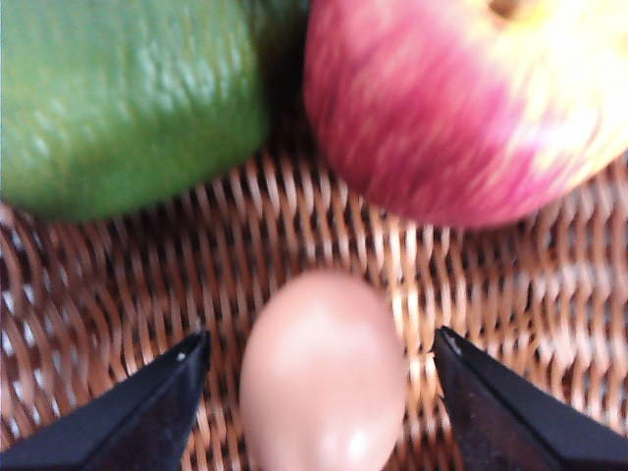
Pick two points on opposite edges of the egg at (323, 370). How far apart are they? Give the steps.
Real span ~ 4.1 cm
Edges: (241, 370), (405, 370)
Span in pixels = 405 - 241 = 164 px
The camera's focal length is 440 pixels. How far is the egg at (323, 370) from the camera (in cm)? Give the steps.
Distance = focal length * real span / span in pixels = 440 * 4.1 / 164 = 11.0 cm
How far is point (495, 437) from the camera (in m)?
0.09
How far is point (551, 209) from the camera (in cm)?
12.9
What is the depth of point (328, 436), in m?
0.10
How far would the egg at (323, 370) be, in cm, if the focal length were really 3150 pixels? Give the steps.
Distance = focal length * real span / span in pixels = 3150 * 4.1 / 164 = 78.7 cm
